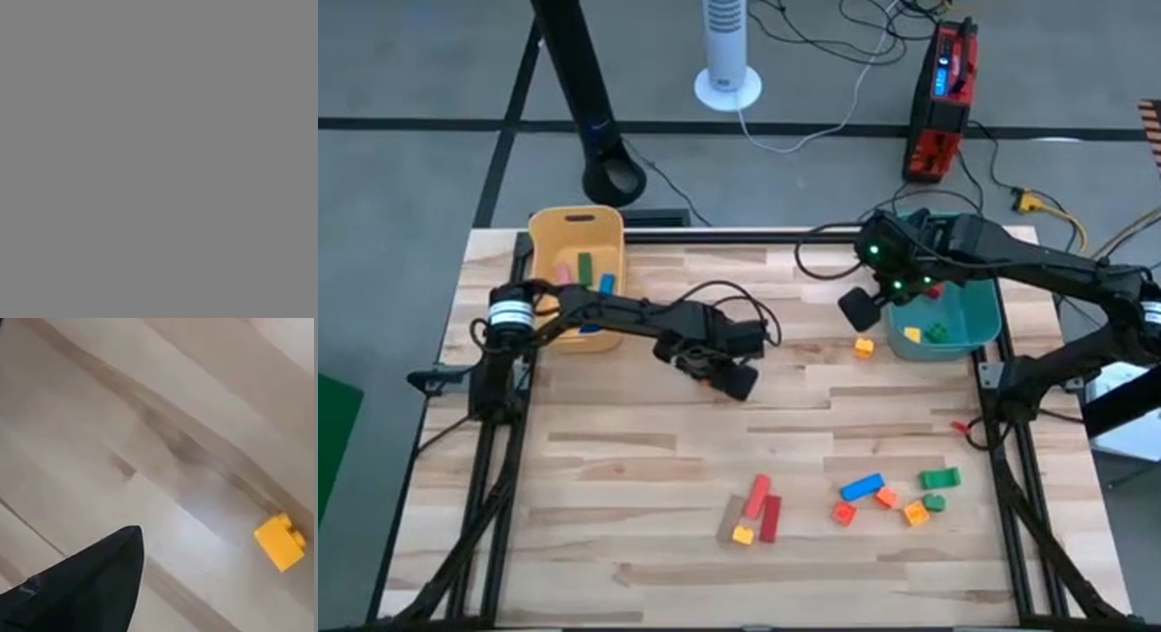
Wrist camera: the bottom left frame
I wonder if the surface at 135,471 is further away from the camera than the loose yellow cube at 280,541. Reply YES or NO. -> YES.
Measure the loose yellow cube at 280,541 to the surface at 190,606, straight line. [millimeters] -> Approx. 92 mm.
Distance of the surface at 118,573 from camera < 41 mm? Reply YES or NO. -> NO.
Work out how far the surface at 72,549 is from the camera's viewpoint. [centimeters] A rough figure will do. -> Approx. 32 cm.
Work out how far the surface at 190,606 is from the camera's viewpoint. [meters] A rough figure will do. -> Approx. 0.30 m.
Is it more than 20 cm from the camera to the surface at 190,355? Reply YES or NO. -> YES.
